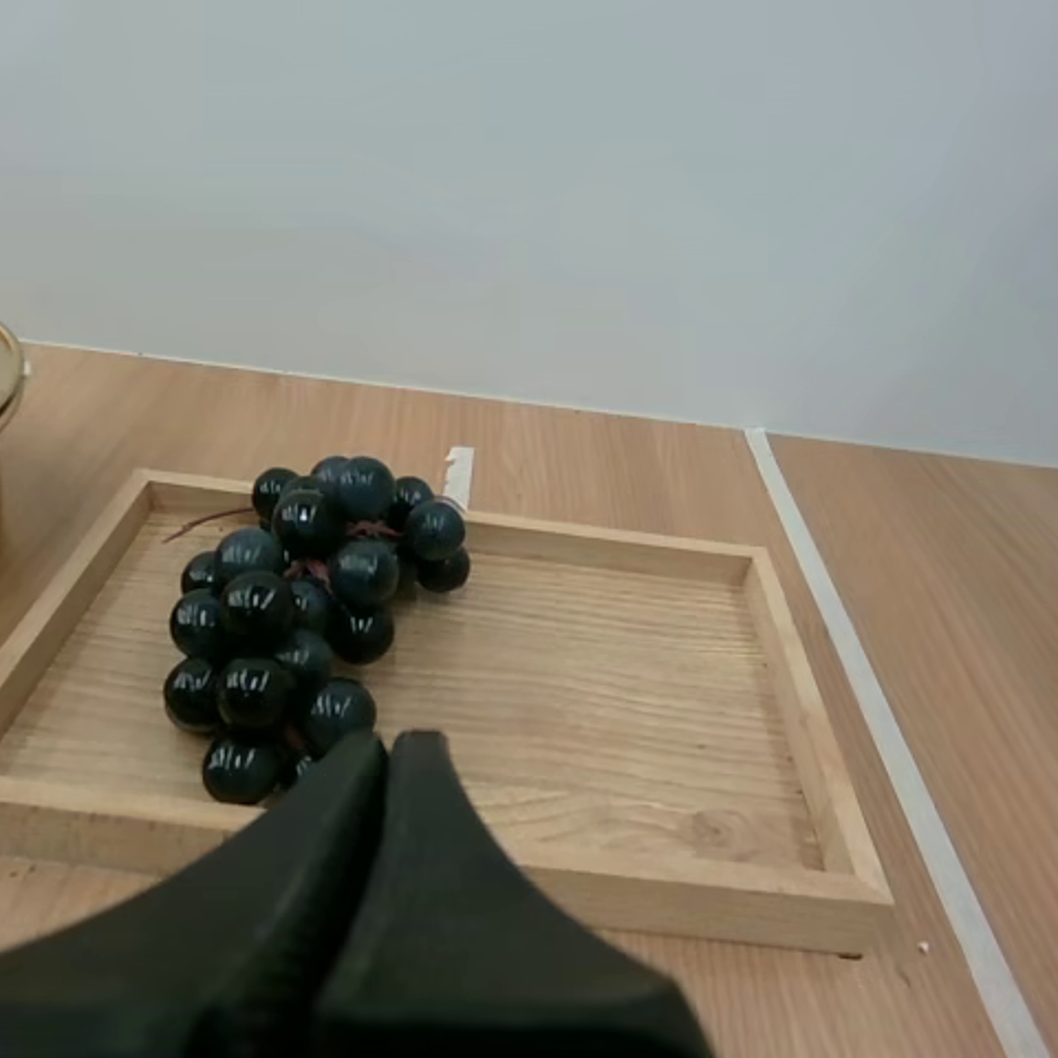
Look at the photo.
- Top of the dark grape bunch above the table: 0.067 m.
